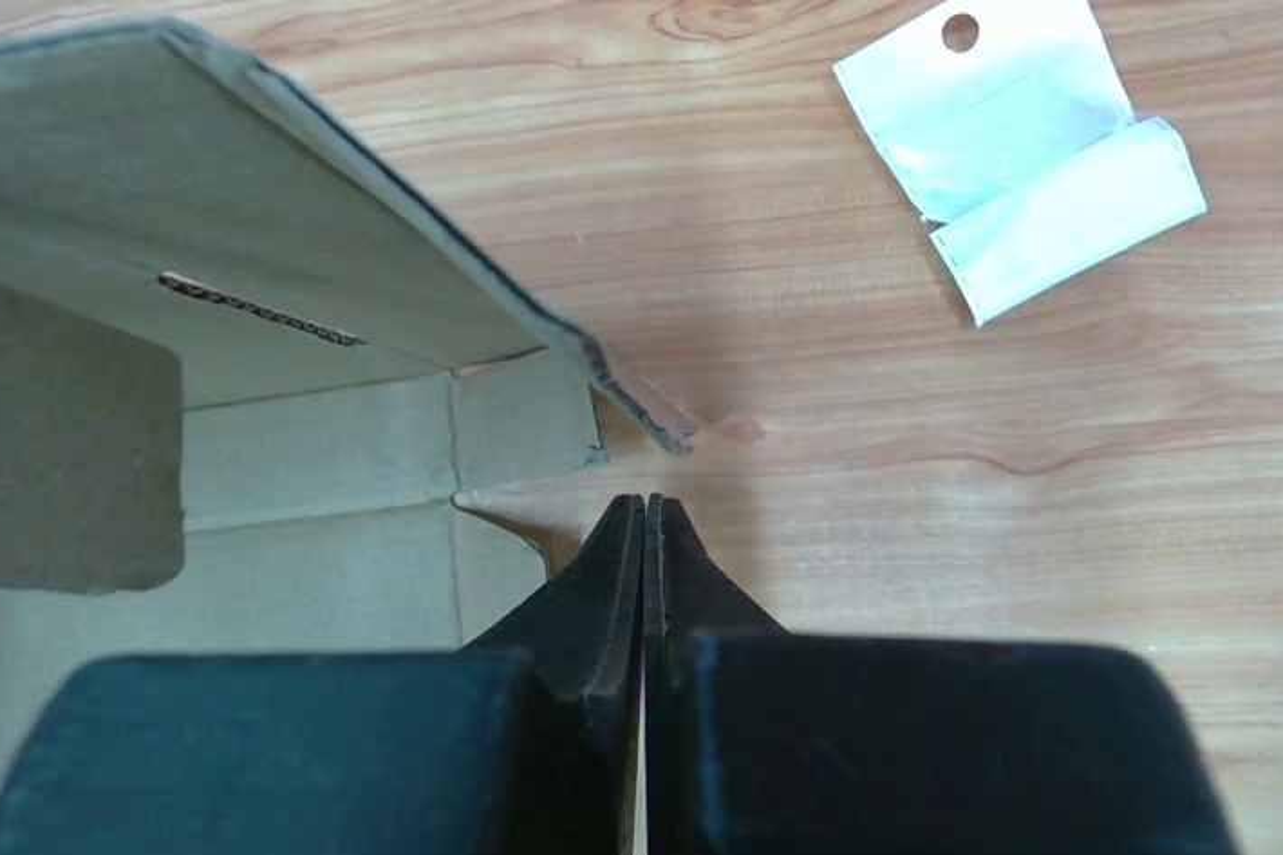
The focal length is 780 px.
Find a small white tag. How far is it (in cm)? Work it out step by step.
Location: (1052, 181)
Edges: (911, 200), (1119, 80)
Size in the image = sqrt((1119 - 911)^2 + (200 - 80)^2) = 240 px
True size ≈ 4.9 cm
Distance from the camera = focal length * true size / size in the image = 780 * 4.9 / 240 = 15.9 cm
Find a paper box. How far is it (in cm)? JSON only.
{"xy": [131, 244], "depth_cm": 8.1}
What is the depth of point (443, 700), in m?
0.033
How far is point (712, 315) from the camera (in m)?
0.172
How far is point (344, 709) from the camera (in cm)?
3.2
